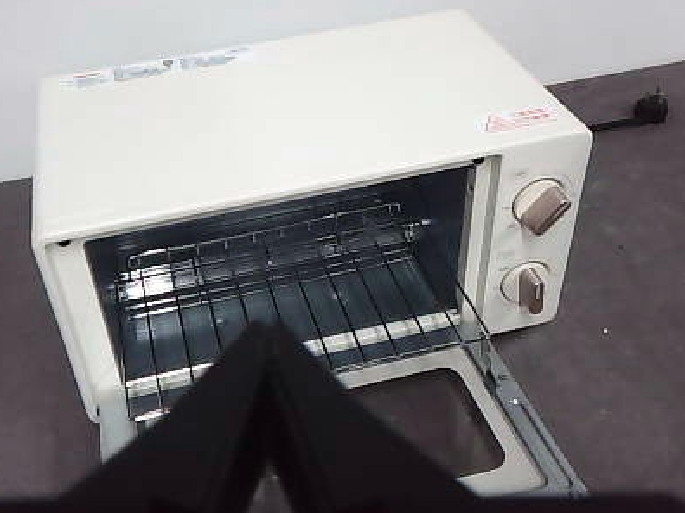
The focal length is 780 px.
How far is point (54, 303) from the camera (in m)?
0.49
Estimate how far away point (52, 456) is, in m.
0.58
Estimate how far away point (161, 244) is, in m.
0.69
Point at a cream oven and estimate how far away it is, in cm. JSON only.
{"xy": [331, 170], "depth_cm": 48.5}
